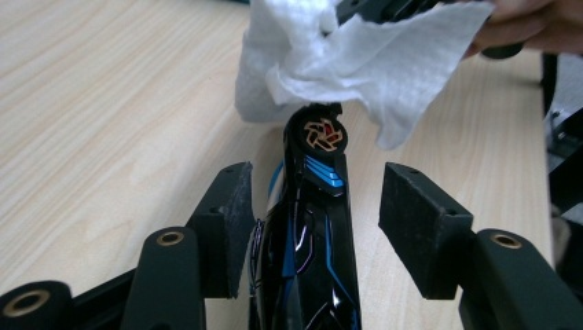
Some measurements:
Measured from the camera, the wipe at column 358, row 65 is 9 centimetres away.
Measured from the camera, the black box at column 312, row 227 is 9 centimetres away.
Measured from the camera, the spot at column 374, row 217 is 18 centimetres away.
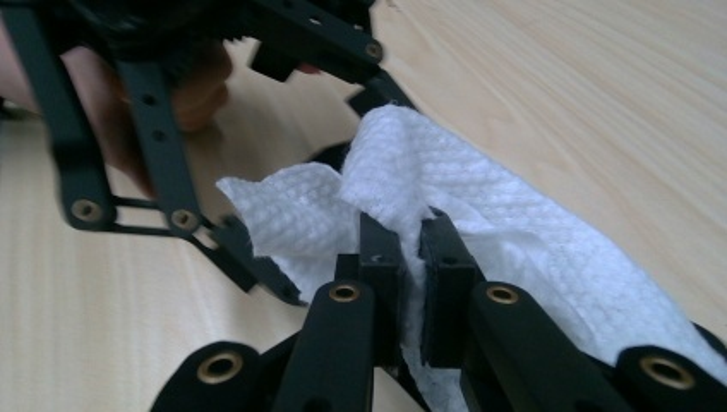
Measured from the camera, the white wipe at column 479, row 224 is 11 centimetres away.
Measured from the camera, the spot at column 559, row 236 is 12 centimetres away.
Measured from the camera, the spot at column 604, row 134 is 19 centimetres away.
